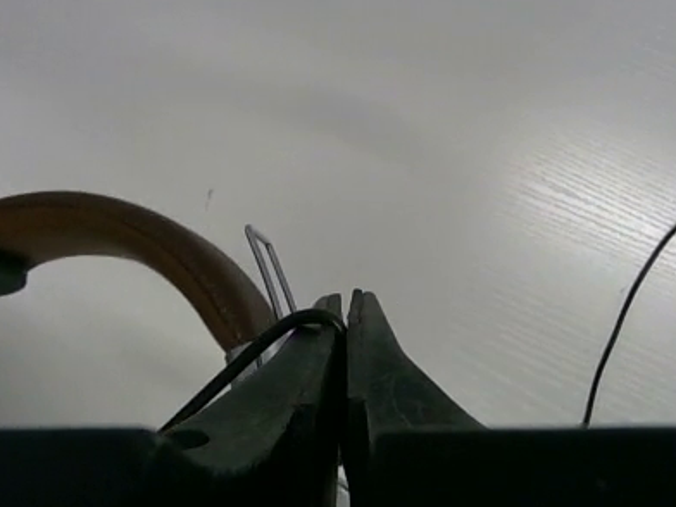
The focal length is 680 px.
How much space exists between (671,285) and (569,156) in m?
0.091

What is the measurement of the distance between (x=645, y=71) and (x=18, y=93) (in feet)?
1.302

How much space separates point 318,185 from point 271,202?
0.030 meters

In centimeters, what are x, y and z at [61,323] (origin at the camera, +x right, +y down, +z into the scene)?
(-16.9, 4.2, 42.7)

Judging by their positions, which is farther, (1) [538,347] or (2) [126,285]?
(2) [126,285]

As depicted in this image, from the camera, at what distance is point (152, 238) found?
0.169 meters

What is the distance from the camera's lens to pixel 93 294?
426 millimetres

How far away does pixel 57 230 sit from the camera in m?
0.190

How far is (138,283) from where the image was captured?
0.422 meters

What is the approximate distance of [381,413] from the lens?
0.083 meters

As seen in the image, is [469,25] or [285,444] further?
[469,25]

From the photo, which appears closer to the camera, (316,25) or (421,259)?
(421,259)

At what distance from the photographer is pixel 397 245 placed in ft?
1.302

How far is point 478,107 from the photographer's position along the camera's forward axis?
1.308 ft

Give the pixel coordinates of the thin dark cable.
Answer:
(664,240)

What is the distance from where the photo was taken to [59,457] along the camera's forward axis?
3.4 centimetres

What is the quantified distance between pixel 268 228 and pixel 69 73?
17.3 centimetres

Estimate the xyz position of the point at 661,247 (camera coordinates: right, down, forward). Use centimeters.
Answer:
(18.1, -0.3, 37.1)
